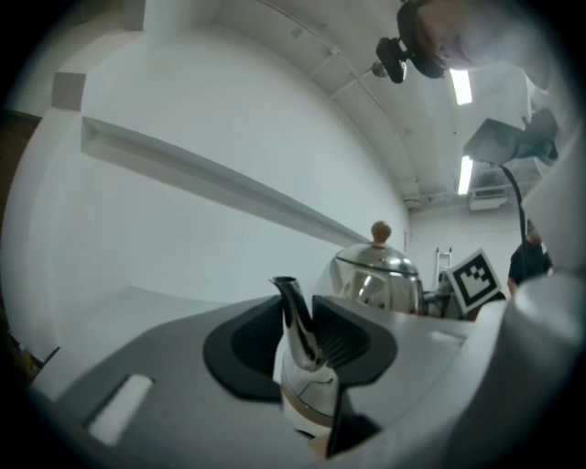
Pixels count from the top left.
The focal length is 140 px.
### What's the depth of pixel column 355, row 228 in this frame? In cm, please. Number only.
129

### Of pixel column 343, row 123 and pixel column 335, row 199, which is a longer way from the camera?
pixel column 343, row 123

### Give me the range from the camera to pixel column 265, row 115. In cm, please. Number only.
74

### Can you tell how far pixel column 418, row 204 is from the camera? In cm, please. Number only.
300

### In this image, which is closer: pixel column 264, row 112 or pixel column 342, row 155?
pixel column 264, row 112

